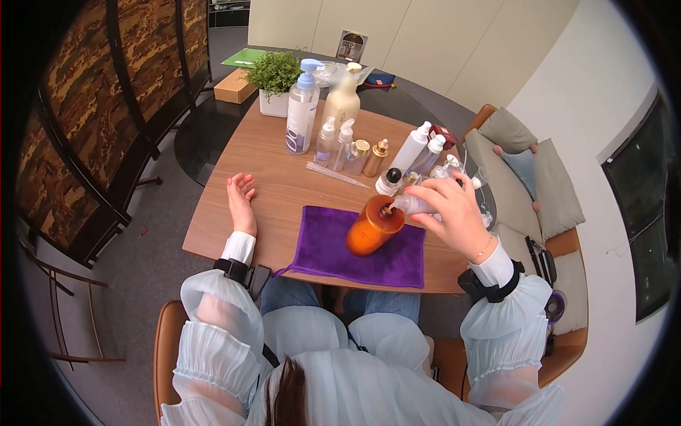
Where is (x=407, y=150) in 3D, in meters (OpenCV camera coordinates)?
(0.138, -0.140, 0.491)

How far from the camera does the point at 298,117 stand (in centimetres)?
43.0

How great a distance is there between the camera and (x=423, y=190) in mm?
276

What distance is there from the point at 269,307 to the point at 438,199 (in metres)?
0.45

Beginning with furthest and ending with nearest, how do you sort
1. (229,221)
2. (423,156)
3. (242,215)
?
(423,156)
(229,221)
(242,215)

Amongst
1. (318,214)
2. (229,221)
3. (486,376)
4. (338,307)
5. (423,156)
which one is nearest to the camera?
(486,376)

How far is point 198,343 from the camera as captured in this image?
0.673 feet

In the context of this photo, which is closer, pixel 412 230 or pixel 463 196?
pixel 463 196

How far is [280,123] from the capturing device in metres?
0.57

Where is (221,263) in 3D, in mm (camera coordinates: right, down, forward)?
(-219, 92, 320)

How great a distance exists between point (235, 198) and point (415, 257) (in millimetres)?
392

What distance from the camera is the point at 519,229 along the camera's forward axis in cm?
100.0

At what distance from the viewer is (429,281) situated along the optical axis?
45.6cm

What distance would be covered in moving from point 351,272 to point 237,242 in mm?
225

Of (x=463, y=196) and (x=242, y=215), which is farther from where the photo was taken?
(x=242, y=215)

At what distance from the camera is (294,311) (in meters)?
0.47

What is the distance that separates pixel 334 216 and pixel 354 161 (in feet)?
0.47

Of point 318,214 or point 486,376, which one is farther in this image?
point 318,214

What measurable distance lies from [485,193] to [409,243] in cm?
44.5

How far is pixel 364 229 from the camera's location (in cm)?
35.9

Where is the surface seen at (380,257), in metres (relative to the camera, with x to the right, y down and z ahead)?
(0.066, 0.100, 0.452)

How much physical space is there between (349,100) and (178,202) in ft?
3.76

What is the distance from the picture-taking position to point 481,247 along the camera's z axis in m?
0.25
